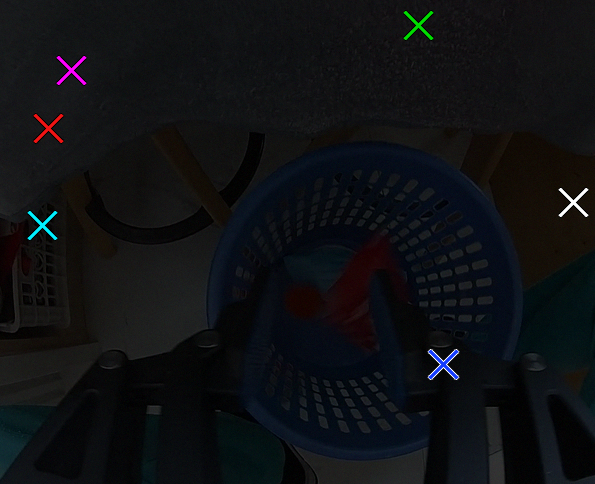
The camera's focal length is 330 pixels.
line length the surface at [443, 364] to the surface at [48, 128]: 6.3 inches
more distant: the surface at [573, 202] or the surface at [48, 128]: the surface at [573, 202]
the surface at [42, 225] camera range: 17.1 inches
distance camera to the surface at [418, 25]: 3.2 inches
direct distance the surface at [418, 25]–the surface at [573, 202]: 25.0 inches
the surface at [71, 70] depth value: 3.0 inches
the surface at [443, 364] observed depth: 2.8 inches
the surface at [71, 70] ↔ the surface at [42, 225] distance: 20.2 inches
